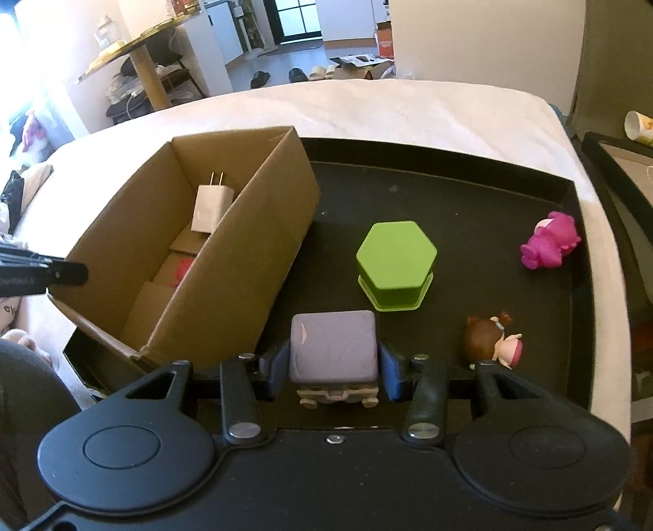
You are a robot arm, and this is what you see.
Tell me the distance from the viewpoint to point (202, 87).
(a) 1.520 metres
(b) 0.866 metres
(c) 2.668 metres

(a) 1.520 metres

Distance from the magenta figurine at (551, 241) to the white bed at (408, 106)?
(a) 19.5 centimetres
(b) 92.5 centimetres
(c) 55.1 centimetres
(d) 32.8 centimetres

(d) 32.8 centimetres

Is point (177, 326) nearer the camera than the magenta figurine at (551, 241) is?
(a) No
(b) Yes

(b) Yes

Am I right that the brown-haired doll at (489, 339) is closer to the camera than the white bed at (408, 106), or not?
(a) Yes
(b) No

(a) Yes

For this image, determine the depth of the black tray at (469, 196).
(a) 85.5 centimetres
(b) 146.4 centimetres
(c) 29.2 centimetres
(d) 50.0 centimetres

(c) 29.2 centimetres

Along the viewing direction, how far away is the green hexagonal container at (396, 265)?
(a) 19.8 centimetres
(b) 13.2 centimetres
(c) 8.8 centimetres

(a) 19.8 centimetres

